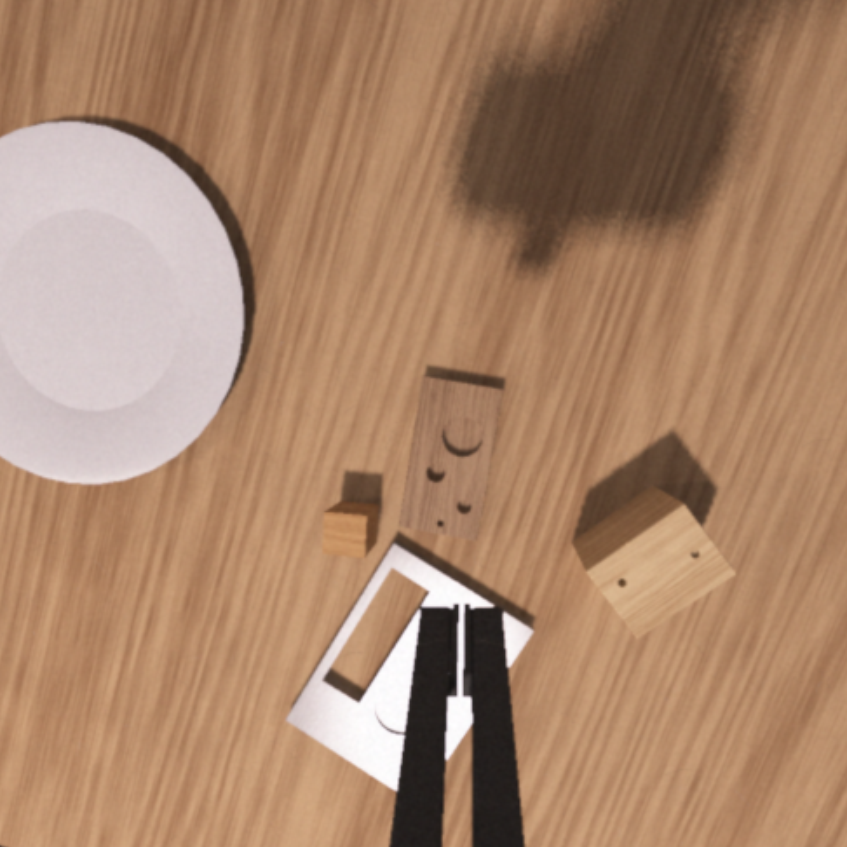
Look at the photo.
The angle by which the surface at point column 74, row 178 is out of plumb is 77°.
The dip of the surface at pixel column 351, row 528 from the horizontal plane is 0°.
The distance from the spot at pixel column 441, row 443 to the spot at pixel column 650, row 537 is 6 inches.
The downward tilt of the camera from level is 79°.
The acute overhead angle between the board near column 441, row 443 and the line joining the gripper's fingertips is 81°.
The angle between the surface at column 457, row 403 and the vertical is 90°.
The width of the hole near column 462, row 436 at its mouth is 1 inch.
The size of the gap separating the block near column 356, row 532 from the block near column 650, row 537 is 6 inches.
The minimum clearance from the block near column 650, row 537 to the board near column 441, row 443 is 3 inches.
